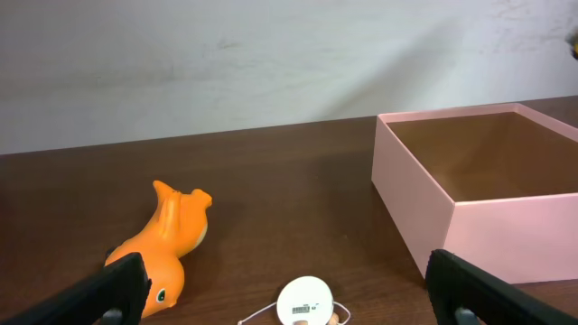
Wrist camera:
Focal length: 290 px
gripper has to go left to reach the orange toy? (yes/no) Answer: Yes
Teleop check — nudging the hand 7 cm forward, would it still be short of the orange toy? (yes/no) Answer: Yes
